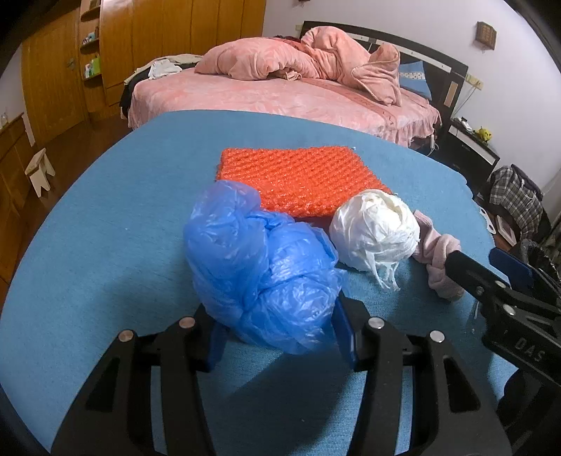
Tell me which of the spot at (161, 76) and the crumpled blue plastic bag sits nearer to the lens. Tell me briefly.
The crumpled blue plastic bag.

